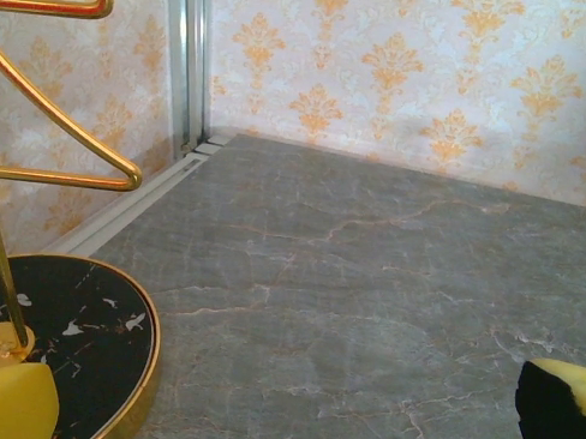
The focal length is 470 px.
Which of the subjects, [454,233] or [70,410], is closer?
[70,410]

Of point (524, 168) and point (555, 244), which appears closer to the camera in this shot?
point (555, 244)

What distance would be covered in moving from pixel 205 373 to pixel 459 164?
354 millimetres

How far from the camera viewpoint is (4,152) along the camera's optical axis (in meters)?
0.34

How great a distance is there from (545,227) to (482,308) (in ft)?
0.49

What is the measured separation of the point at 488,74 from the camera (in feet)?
1.46

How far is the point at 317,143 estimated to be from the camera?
0.53 m

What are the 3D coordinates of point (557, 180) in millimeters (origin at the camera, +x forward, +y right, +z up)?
(466, 257, 38)

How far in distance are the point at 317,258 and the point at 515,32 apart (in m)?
0.28

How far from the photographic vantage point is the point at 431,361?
0.27 m

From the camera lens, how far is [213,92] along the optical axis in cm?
54.8

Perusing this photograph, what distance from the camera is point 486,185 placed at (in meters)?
0.49

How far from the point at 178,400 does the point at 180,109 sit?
38.0 cm

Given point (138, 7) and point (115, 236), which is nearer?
point (115, 236)

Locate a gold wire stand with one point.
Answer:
(77, 331)

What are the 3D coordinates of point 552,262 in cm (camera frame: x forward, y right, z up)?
(36.9, 20.0, -3.3)

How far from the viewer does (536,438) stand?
0.09m

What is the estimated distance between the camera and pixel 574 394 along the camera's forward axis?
7.7 centimetres
